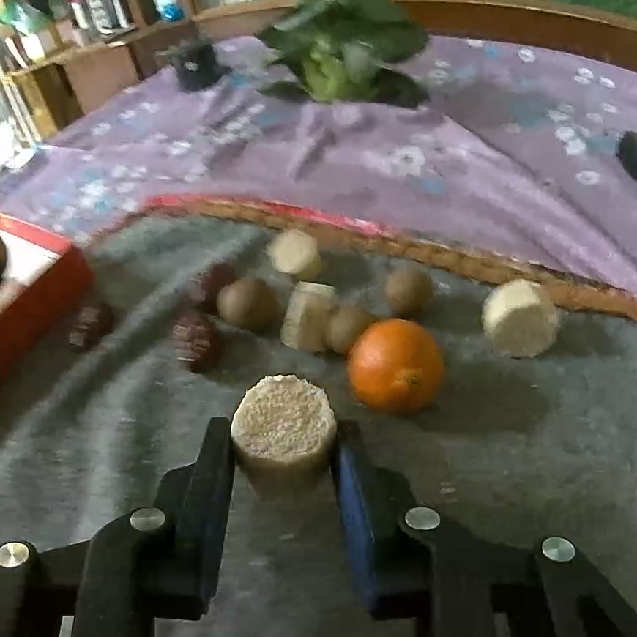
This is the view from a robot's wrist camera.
If the pale cut cylinder located at (520, 315) drifted to the left in the image and the bigger orange located at (394, 362) didn't move, would the two get closer horizontally?
yes
Suppose the pale cut cylinder located at (520, 315) gets bumped leftward in the photo. Does that move it toward the centre?
yes
